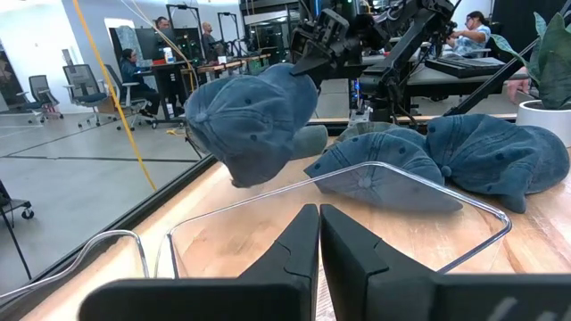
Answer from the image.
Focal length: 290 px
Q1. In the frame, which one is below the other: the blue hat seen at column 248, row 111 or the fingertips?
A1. The fingertips

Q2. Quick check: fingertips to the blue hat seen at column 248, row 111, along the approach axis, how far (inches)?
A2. ~12.5 in

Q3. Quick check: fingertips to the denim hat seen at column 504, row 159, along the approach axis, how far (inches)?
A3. ~10.8 in

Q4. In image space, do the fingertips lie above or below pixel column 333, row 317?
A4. Above

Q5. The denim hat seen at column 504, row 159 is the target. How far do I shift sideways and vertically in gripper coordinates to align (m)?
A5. 0.285 m to the right, 0.072 m down

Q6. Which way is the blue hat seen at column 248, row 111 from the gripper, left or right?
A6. Left

